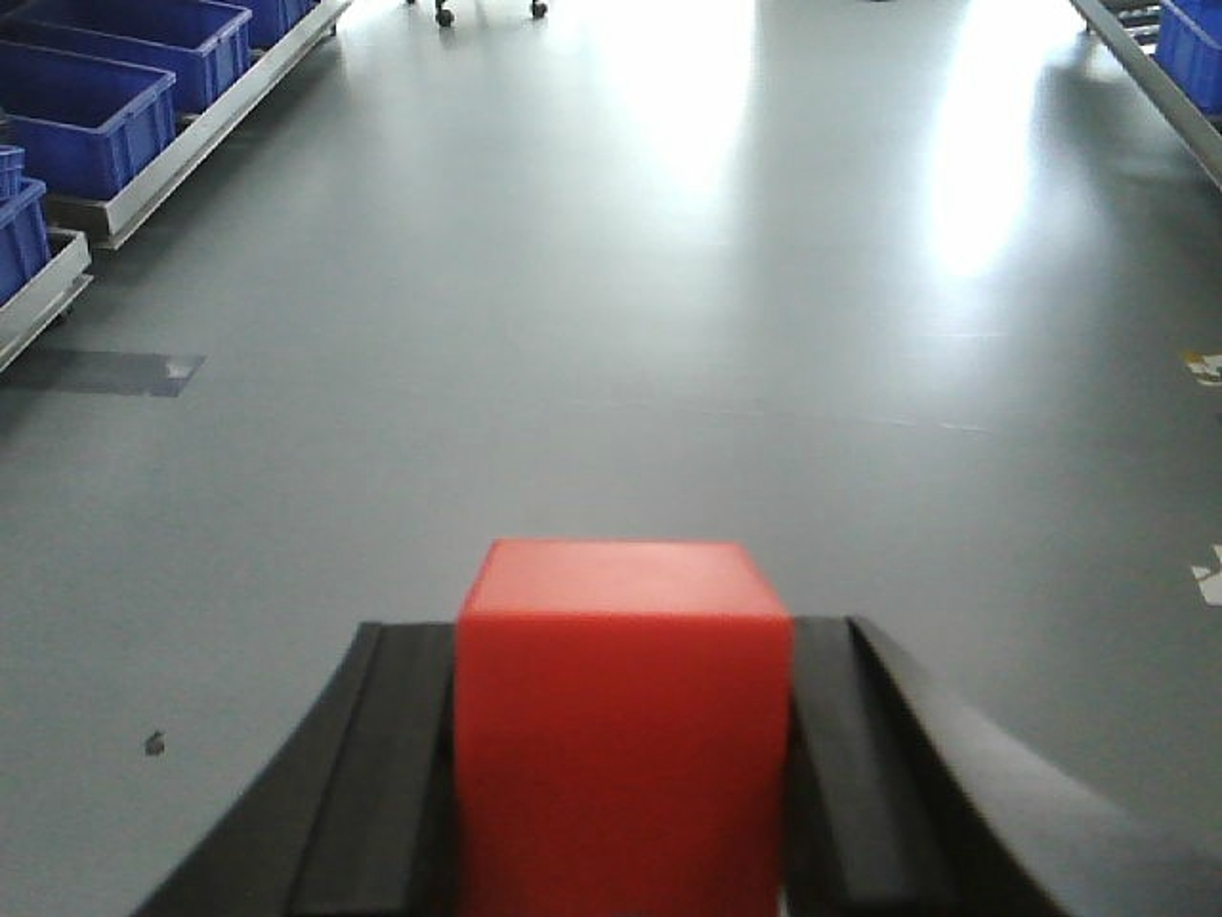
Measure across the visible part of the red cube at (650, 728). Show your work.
Real span ~ 3.3 cm
Edges: (457, 728), (787, 728)
Span in the image = 787 - 457 = 330 px
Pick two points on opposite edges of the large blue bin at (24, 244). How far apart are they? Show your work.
Real span ~ 18.6 cm
Edges: (24, 180), (24, 285)
Span in the image = 285 - 180 = 105 px
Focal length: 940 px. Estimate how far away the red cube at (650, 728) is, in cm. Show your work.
Depth = focal length * real span / span in the image = 940 * 3.3 / 330 = 9.4 cm
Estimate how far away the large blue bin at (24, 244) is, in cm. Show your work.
Depth = focal length * real span / span in the image = 940 * 18.6 / 105 = 166.5 cm
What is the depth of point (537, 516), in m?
1.552
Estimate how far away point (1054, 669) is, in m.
1.306
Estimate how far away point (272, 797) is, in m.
0.084
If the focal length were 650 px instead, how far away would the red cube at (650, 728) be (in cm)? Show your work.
Depth = focal length * real span / span in the image = 650 * 3.3 / 330 = 6.5 cm
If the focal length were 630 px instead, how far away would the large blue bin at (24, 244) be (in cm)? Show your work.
Depth = focal length * real span / span in the image = 630 * 18.6 / 105 = 111.6 cm
